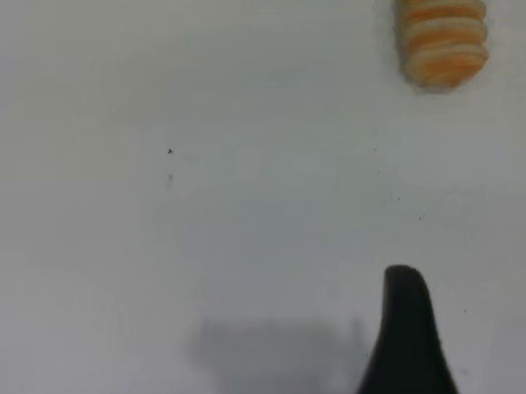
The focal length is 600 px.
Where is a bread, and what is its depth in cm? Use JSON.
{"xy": [441, 10], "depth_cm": 43.8}
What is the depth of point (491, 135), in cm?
45.6
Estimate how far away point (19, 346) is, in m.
0.414
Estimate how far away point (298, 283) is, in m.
0.426
